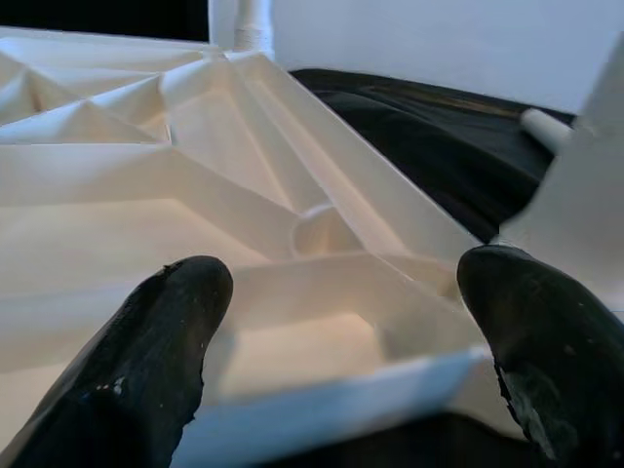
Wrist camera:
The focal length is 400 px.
For the spot at pixel (436, 37) and the spot at pixel (145, 330), whose distance to the camera is larger?
Answer: the spot at pixel (436, 37)
For the spot at pixel (306, 106) and the spot at pixel (504, 297), whose distance to the camera is larger?
Answer: the spot at pixel (306, 106)
Work out how far the spot at pixel (146, 321) is from the camera's viewpoint. Measure in cm.
Answer: roughly 6.6 centimetres
From the camera's point of view, is the spot at pixel (199, 335) more than 11 centimetres away? Answer yes or no.
Answer: no
